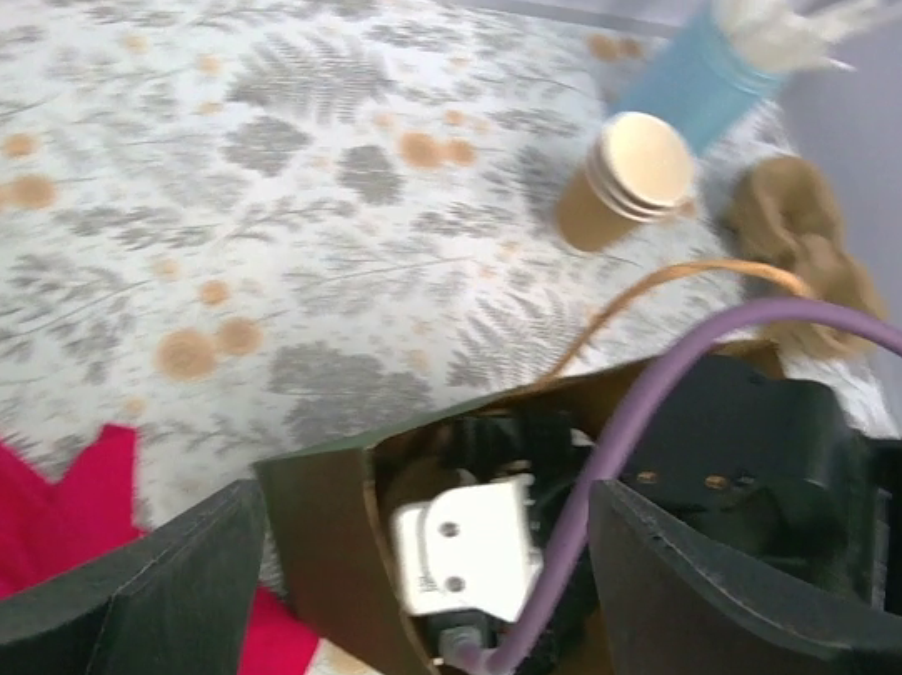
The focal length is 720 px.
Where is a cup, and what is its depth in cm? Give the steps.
Position in the image: (631, 185)
Edges: (592, 250), (669, 125)
Apparent size = sqrt((669 - 592)**2 + (250 - 125)**2) = 147 px
Actual size ~ 12.2 cm
Depth = focal length * actual size / apparent size = 720 * 12.2 / 147 = 59.8 cm
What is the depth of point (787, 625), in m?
0.07
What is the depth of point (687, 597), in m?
0.09
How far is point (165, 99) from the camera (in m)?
0.57
